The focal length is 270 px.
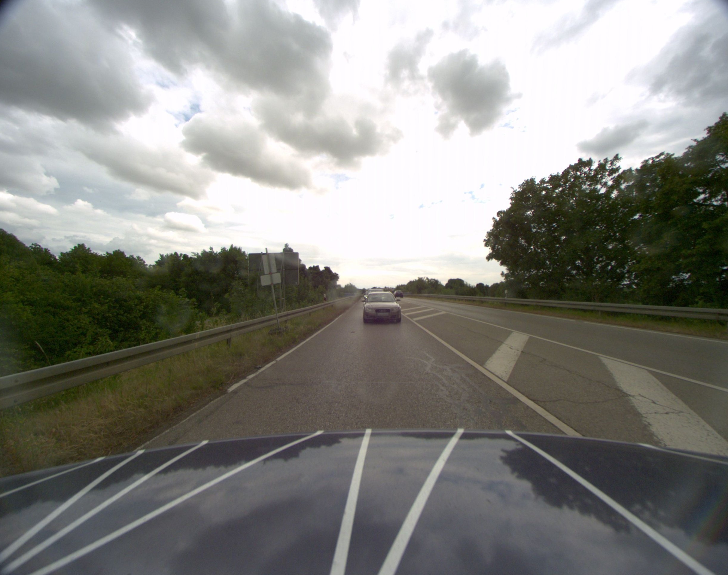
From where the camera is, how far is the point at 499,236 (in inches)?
798

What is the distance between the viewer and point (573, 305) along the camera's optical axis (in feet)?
40.9

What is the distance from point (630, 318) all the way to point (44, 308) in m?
24.3

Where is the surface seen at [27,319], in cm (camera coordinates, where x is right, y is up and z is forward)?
(-1239, -118, 1027)

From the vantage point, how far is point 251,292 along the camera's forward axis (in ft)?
37.3

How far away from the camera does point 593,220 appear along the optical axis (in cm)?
1798

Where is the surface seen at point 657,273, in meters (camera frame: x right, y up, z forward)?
(13.04, 0.62, 11.83)

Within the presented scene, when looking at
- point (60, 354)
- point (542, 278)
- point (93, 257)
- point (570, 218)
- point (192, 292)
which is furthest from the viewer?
point (93, 257)

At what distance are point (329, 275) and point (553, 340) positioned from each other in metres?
56.3

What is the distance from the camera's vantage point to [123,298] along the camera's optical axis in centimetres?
1487

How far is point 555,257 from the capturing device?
18359mm

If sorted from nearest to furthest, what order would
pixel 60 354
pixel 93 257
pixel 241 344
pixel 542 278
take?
pixel 241 344 < pixel 60 354 < pixel 542 278 < pixel 93 257

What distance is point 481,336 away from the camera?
28.9 ft

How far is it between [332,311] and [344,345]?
1061 cm

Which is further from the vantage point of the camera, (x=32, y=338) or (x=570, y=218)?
(x=570, y=218)

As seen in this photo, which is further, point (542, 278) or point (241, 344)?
point (542, 278)

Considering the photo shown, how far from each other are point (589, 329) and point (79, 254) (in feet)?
193

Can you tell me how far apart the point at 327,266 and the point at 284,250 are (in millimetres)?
31897

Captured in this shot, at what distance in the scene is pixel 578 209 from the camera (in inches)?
627

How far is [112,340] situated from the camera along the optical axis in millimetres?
14358

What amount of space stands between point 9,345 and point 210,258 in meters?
25.6

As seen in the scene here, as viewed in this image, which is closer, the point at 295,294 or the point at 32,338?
the point at 32,338

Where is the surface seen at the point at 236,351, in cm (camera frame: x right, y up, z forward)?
(-323, -163, 697)
